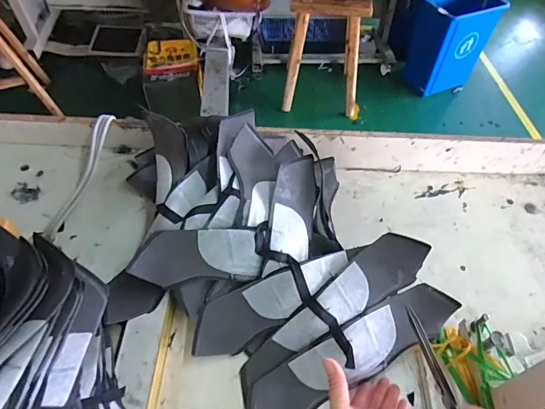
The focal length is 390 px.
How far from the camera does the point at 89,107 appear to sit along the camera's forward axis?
2.068 m

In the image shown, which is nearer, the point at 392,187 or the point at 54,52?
the point at 392,187

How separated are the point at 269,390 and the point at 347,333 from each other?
12.4 centimetres

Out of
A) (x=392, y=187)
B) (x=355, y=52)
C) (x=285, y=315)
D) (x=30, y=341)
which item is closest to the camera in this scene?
(x=30, y=341)

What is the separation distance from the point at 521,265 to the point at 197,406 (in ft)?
1.765

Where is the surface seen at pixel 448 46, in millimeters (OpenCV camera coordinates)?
(788, -706, 1687)

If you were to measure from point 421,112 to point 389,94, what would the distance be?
176 mm

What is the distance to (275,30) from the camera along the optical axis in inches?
83.04

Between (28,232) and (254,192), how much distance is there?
34.3 cm

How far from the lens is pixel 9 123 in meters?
0.707

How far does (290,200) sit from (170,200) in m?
0.172

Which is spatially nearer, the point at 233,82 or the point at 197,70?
the point at 197,70

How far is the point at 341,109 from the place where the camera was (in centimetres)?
184.6

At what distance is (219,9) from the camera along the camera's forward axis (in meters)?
1.686

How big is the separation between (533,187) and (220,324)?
62.4 cm

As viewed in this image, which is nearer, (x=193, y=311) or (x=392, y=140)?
(x=193, y=311)

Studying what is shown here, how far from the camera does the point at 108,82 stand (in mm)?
2029

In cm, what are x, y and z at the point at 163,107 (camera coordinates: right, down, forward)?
(-45.7, -41.0, 168.7)

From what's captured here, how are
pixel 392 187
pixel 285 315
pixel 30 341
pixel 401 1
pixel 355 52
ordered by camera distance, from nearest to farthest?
pixel 30 341, pixel 285 315, pixel 392 187, pixel 355 52, pixel 401 1

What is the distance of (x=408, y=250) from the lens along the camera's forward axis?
51.7 cm

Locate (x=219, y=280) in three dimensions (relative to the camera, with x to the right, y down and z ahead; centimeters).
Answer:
(-7.4, 10.6, 55.1)

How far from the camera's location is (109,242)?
1.996 feet

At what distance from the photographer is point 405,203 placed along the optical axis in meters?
0.696
